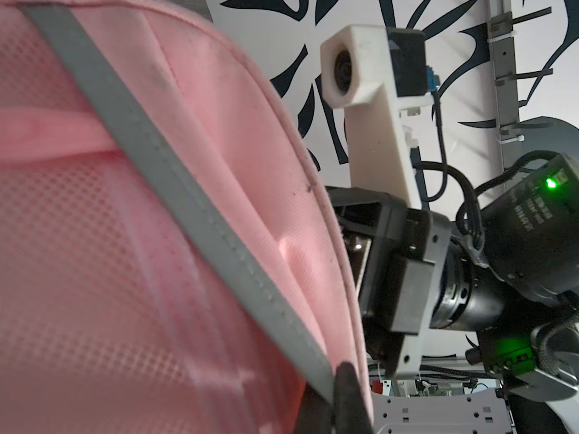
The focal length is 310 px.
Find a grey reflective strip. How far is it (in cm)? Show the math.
Position in the image: (117, 108)
Opposite edges: (40, 5), (332, 396)
Size in pixels = √((332 - 40)² + (396 - 5)²) = 488 px
True size ≈ 10.9 cm
Distance = focal length · true size / size in pixels = 310 · 10.9 / 488 = 6.9 cm
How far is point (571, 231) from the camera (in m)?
0.14
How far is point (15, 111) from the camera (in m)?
0.06
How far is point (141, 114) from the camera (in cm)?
7.1
